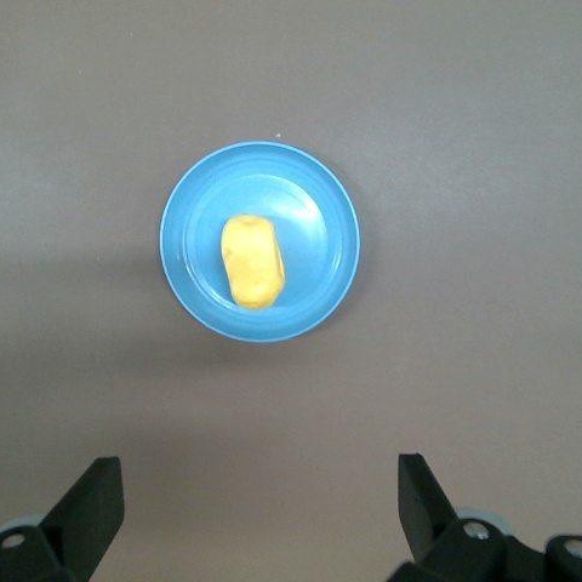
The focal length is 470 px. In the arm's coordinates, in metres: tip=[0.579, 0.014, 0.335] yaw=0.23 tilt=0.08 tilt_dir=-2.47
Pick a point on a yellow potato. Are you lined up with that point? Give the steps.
Yellow potato: pixel (249, 241)
Going straight down, the gripper lands at: (299, 304)
Offset right in the image ~ -0.045 m
Offset up in the image ~ 0.066 m
Image right, in the arm's axes = (cos(yaw), sin(yaw)) = (cos(0.23), sin(0.23)) = (0.974, 0.228)
Image up, in the arm's axes = (-sin(yaw), cos(yaw)) = (-0.228, 0.974)
Move = offset right * image right + offset up * image up = -0.045 * (0.974, 0.228) + 0.066 * (-0.228, 0.974) = (-0.059, 0.054) m
Goal = tip + move = (0.579, 0.014) + (-0.059, 0.054) = (0.520, 0.068) m
Distance to move = sqrt((-0.059)**2 + 0.054**2) = 0.080 m
Lined up (within 0.02 m)? 0.080 >= 0.02, so no
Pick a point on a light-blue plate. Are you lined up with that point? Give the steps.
Light-blue plate: pixel (270, 181)
Going straight down, the gripper lands at: (299, 304)
Offset right in the image ~ -0.027 m
Offset up in the image ~ 0.125 m
Image right, in the arm's axes = (cos(yaw), sin(yaw)) = (cos(0.23), sin(0.23)) = (0.974, 0.228)
Image up, in the arm's axes = (-sin(yaw), cos(yaw)) = (-0.228, 0.974)
Move = offset right * image right + offset up * image up = -0.027 * (0.974, 0.228) + 0.125 * (-0.228, 0.974) = (-0.055, 0.116) m
Goal = tip + move = (0.579, 0.014) + (-0.055, 0.116) = (0.524, 0.130) m
Distance to move = sqrt((-0.055)**2 + 0.116**2) = 0.128 m
Lined up (within 0.02 m)? 0.128 >= 0.02, so no
